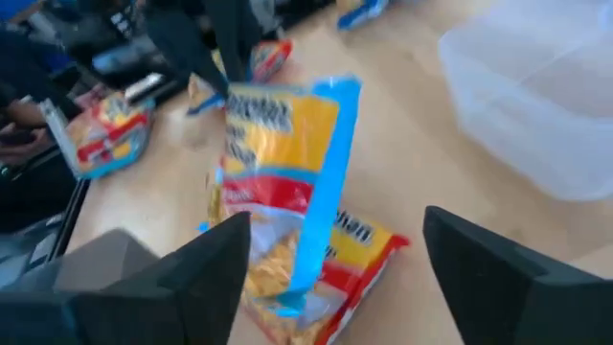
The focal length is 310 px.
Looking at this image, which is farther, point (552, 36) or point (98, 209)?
point (98, 209)

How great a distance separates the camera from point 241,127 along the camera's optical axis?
168mm

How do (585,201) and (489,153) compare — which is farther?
(489,153)

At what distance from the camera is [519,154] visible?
0.24 m

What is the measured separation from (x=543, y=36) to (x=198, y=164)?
1.360ft

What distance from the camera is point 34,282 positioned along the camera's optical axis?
0.27m

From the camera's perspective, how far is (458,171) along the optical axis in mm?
254

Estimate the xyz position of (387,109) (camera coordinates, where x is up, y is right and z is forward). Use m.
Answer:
(0.067, 0.088, 0.335)

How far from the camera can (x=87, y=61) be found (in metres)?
0.23

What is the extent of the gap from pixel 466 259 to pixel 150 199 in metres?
0.42

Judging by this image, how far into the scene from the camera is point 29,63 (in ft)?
1.68

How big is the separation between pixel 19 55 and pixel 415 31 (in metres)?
0.62

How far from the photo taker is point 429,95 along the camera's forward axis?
0.32 m

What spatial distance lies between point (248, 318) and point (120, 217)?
0.903 ft

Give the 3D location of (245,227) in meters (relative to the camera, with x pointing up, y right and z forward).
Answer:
(-0.017, -0.018, 0.095)

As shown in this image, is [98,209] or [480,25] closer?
[480,25]

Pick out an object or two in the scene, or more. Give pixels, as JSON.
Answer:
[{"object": "raised packet", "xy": [283, 152]}]

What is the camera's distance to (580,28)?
0.944 ft
